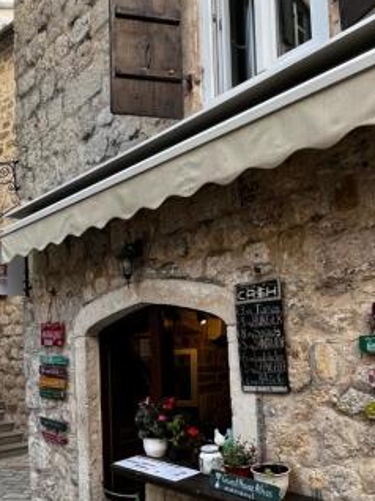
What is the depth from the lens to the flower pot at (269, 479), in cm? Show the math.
Edge pixels: (252, 475), (290, 475)
Physical size across the line of sight ≈ 22.7 cm
Size in pixels = 290 - 252 = 38 px
Focal length ≈ 530 px
Distance = focal length × physical size / size in pixels = 530 × 22.7 / 38 = 316.6 cm
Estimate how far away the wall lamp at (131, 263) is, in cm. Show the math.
Edge pixels: (133, 239), (127, 282)
Physical size across the line of sight ≈ 36.9 cm
Size in pixels = √((133 - 127)² + (282 - 239)²) = 43 px
Distance = focal length × physical size / size in pixels = 530 × 36.9 / 43 = 454.8 cm
